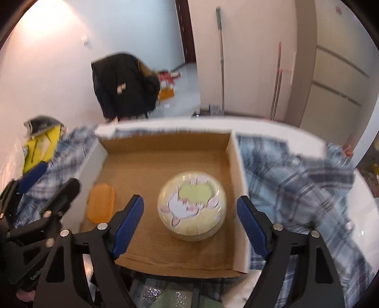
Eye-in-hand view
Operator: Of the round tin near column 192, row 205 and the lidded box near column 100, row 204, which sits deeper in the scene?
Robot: the lidded box
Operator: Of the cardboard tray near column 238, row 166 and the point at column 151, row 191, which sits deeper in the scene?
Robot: the point at column 151, row 191
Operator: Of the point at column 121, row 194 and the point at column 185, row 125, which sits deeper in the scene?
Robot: the point at column 185, row 125
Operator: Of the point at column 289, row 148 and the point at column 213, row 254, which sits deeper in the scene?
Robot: the point at column 289, row 148
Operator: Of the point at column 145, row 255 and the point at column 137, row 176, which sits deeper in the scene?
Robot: the point at column 137, row 176
